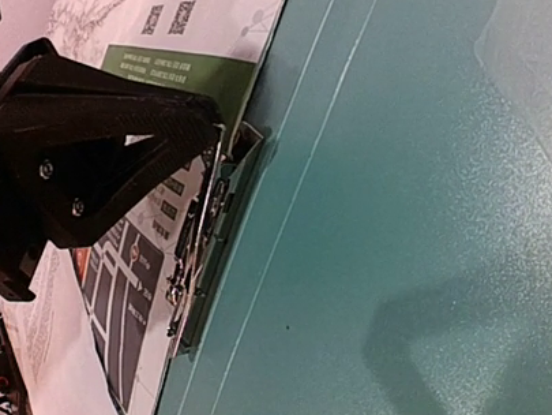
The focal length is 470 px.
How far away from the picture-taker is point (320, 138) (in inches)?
5.82

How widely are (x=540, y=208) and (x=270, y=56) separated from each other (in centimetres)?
11.9

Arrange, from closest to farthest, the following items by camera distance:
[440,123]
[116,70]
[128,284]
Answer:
[440,123] → [128,284] → [116,70]

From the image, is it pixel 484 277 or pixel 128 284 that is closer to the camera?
pixel 484 277

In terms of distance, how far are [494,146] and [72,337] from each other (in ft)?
0.992

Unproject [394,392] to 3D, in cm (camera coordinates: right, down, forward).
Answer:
(3.1, 4.9, 11.4)

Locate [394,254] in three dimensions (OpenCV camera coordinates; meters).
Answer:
(0.032, 0.013, 0.121)

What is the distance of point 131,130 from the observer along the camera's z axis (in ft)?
0.478

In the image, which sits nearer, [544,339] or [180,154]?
[544,339]

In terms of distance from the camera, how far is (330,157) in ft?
0.472

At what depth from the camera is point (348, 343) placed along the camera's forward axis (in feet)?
0.419

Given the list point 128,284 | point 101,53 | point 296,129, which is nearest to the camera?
point 296,129

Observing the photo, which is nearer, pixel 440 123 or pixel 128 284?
pixel 440 123

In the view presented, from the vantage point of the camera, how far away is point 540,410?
0.084 meters

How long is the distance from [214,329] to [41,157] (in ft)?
0.298

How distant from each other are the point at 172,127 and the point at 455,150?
0.088 meters

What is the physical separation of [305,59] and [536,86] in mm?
85

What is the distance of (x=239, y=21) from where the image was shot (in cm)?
19.5

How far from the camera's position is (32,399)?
0.403 meters

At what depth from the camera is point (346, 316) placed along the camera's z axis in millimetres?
130

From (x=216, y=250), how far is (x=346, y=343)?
0.071 m

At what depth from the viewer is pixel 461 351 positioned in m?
0.102

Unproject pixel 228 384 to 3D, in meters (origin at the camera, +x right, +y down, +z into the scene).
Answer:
(-0.019, 0.066, 0.166)
